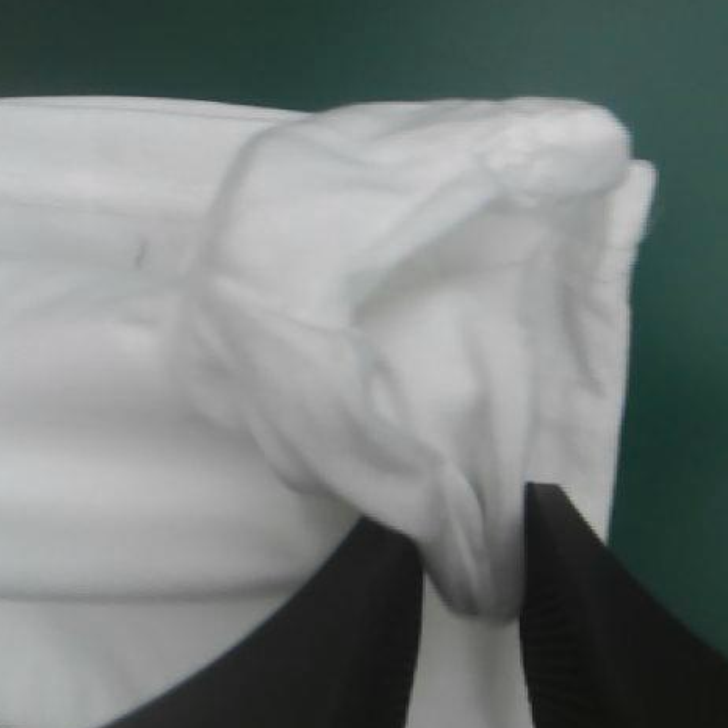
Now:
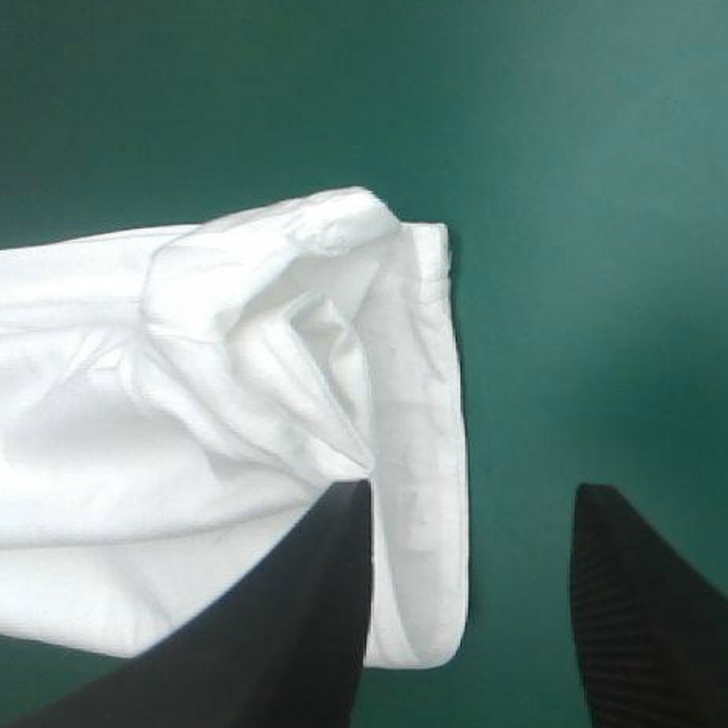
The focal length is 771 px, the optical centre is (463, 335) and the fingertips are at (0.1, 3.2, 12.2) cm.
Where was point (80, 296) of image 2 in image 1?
[18, 192]
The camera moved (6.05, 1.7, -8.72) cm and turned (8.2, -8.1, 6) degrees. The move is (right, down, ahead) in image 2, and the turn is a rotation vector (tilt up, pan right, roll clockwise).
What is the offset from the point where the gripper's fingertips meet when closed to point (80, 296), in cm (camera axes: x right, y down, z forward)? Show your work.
Match in image 1: (18, 192)
Lens distortion: small
With the camera's turn undone = (18, 192) rotated by (-8.2, 8.1, -6) degrees = (151, 348)
Shift in x = 151 - 80 = 71 px
Pixels from centre = 151 - 463 = -312 px
Depth = (focal length * move right - pixels from centre * move ahead) / shift = (771 * 6.05 - (-312) * (-8.72)) / 71 = (4664.55 - 2720.64) / 71 = 1943.91 / 71 = 27.4 cm
Right of the camera: about -13.4 cm
Down from the camera: about -1.3 cm
From the fingertips = (right, down, depth) - fingertips = (-13.4, -1.3, 27.4) - (0.1, 3.2, 12.2) = (-13.5, -4.5, 15.2) cm
Between the fingers? no
